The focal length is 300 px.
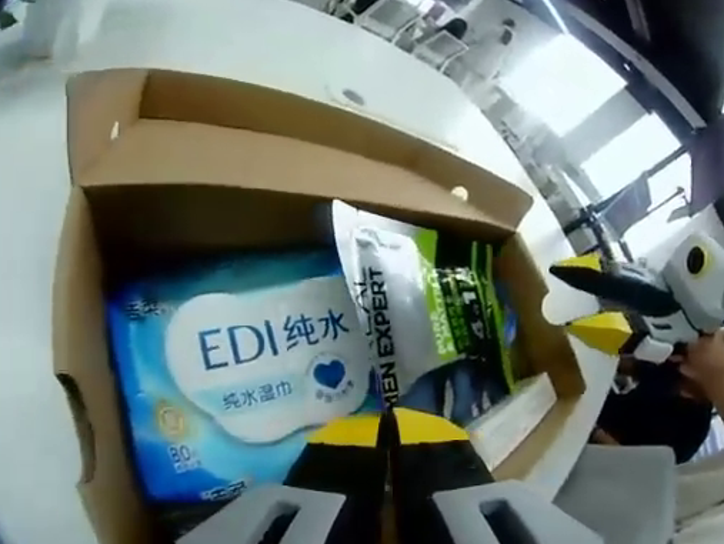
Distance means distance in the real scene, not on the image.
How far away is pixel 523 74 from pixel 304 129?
5.703 metres

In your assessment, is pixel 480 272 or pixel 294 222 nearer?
pixel 294 222

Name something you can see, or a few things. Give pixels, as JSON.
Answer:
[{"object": "brown cardboard shoe box", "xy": [76, 294]}]

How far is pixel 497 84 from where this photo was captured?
138.83 inches

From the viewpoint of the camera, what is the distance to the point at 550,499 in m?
0.218

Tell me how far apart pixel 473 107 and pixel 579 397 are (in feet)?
3.365

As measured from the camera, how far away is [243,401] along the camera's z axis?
0.118 meters

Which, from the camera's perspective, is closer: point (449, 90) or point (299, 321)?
point (299, 321)

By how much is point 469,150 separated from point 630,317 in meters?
0.513

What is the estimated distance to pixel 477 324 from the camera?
18.1cm

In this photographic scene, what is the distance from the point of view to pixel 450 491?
2.09 inches

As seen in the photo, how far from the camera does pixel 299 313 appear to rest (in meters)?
0.145

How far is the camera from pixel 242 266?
0.141 metres

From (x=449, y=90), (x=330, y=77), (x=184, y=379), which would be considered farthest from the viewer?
(x=449, y=90)

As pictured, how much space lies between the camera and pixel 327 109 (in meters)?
0.245

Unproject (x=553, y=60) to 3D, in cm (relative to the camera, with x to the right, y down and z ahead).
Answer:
(320.9, -374.8, 348.7)

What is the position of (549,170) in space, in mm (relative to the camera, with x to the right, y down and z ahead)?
(1595, -894, 2141)

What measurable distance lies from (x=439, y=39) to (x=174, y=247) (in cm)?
328.3
